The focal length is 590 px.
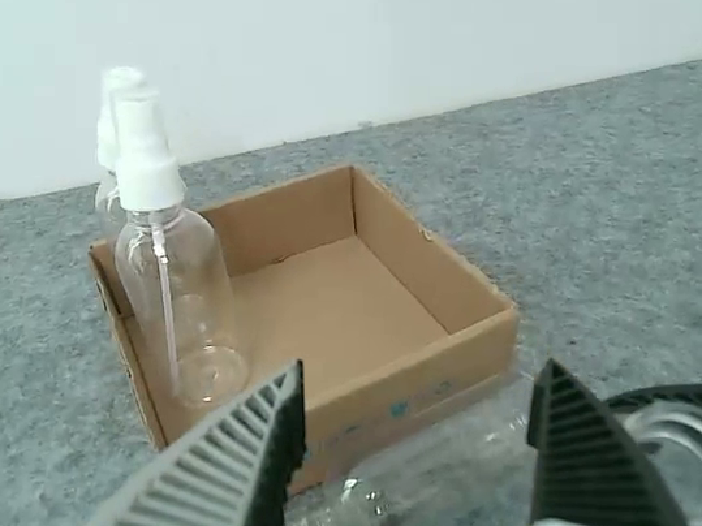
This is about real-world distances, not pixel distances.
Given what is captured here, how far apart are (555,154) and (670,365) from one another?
21.2 centimetres

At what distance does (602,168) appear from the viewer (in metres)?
0.439

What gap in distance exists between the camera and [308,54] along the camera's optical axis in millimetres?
454

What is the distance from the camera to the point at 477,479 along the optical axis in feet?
0.825

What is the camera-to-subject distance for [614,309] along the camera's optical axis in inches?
12.86

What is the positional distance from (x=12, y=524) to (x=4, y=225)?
23.3 centimetres

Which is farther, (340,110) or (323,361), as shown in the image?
(340,110)

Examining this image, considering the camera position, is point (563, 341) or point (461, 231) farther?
point (461, 231)

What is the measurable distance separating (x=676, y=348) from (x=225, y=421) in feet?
0.914

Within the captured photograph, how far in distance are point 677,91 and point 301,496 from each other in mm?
498

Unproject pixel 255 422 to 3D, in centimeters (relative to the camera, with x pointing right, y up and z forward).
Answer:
(-1.7, -2.8, 10.2)

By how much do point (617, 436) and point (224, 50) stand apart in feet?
1.332

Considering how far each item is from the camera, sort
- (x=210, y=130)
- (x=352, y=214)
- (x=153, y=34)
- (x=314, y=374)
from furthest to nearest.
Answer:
(x=210, y=130) → (x=153, y=34) → (x=352, y=214) → (x=314, y=374)

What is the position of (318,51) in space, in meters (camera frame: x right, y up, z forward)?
(-0.025, 0.162, 0.455)

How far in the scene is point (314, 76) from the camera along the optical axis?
0.467 meters

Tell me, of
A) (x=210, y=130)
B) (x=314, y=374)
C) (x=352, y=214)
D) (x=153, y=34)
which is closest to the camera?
(x=314, y=374)

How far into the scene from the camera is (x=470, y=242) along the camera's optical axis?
0.377m

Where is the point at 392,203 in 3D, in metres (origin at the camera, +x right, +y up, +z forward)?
(0.023, 0.033, 0.326)

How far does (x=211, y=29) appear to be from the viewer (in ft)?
1.380

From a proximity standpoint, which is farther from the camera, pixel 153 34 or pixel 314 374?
pixel 153 34

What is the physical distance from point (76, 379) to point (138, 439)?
0.055 m

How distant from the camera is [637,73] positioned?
22.37 inches

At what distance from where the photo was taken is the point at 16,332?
0.331m
